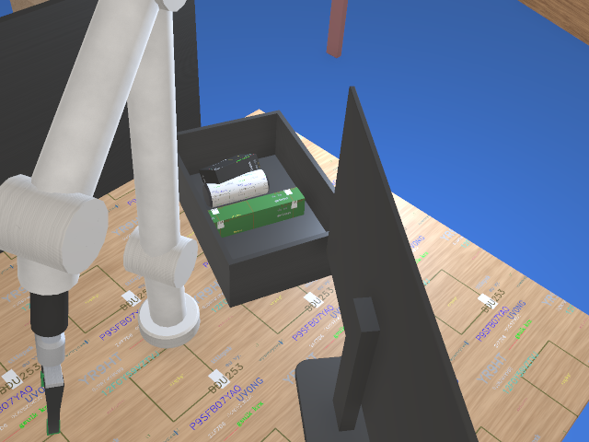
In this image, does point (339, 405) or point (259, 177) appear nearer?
point (339, 405)

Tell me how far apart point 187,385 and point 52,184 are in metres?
0.537

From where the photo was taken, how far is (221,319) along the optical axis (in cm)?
118.5

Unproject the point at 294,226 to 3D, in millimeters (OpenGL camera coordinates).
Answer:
(-1, -12, -1356)

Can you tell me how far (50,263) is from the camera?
0.650 m

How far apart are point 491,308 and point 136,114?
763mm

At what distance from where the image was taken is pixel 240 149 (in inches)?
57.45

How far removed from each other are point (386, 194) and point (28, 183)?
0.399m

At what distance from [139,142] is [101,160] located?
184 millimetres

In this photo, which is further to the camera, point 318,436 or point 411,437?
point 318,436

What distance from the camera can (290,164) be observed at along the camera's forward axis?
56.68 inches

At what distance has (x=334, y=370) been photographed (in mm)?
1113

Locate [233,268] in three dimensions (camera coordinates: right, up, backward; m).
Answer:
(-0.105, -0.082, -1.130)

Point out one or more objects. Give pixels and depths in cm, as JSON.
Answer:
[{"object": "box", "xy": [258, 212], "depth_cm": 131.7}, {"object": "can", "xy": [236, 189], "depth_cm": 136.2}]

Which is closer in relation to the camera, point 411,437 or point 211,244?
point 411,437

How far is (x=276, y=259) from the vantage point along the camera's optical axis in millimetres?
1164

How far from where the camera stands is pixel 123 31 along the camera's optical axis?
696mm

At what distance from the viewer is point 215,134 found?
55.14 inches
